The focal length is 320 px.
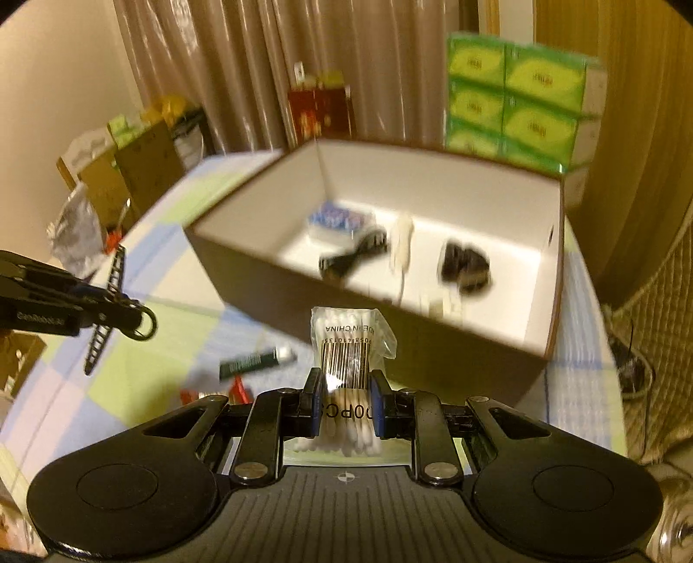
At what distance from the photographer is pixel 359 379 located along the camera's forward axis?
0.406ft

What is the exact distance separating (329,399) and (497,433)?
0.226ft

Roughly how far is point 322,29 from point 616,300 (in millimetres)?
1479

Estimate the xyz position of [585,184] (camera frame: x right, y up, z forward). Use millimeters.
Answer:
(401, 186, 402)

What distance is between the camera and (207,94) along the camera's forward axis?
4.230 ft

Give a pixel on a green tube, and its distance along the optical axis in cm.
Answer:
(256, 360), 31.1 cm

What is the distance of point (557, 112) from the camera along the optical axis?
1.038ft

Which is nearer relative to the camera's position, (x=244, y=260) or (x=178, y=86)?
(x=244, y=260)

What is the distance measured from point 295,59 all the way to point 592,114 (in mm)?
1278

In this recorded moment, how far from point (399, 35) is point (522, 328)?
51.13 inches

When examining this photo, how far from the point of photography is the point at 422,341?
210 millimetres

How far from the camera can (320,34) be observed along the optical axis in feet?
3.411

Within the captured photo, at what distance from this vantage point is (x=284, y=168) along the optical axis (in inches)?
15.54

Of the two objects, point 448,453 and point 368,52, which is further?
point 368,52

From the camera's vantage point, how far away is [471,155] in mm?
331

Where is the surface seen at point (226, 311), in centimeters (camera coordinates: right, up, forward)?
(-14.2, -1.8, 36.9)

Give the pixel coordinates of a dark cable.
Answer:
(351, 256)

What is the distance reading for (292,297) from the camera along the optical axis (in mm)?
266

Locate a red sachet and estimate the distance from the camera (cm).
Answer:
[236,390], 28.5 cm

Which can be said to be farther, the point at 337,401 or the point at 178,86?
the point at 178,86
